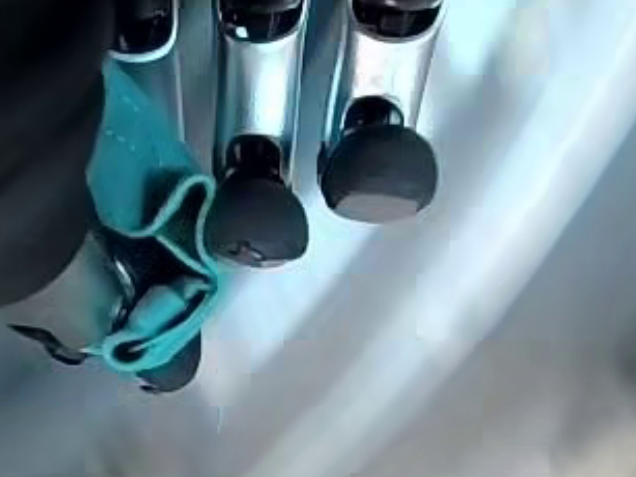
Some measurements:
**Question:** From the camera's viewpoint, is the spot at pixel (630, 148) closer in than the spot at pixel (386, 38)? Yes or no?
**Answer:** no

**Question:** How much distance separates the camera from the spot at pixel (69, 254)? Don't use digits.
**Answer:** seven centimetres

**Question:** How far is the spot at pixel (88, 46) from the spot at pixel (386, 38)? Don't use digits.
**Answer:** seven centimetres

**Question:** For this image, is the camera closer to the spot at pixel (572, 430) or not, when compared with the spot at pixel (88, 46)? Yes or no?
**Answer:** no

